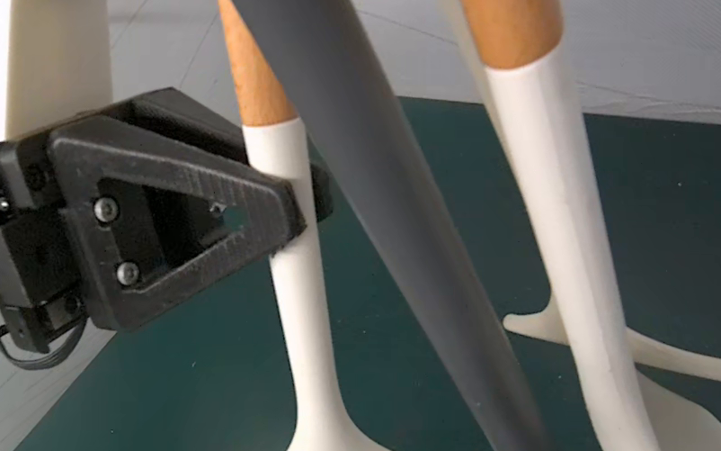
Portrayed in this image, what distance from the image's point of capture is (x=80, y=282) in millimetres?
191

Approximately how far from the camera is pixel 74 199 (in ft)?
0.600

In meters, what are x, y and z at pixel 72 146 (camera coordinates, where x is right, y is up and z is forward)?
(-0.088, 0.023, 0.177)

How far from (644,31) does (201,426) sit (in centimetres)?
46.3

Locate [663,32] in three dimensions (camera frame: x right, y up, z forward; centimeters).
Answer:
(21.8, 12.7, 53.2)

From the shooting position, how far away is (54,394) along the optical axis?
685 mm

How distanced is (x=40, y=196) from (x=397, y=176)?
113mm

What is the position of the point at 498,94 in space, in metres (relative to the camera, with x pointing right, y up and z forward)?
(0.026, 0.023, 0.135)

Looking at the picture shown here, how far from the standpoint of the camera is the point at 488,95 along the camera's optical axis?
0.139 m

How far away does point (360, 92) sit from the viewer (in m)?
0.131

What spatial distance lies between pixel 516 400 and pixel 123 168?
5.53 inches

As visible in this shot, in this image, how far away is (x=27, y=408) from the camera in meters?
0.665

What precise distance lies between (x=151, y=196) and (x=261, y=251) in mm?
43

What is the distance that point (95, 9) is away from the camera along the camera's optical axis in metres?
0.203

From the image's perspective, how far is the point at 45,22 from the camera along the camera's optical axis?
184mm

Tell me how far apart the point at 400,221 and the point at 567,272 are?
4.4 cm

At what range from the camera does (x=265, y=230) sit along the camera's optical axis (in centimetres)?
18.8

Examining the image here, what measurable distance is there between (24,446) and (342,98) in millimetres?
662
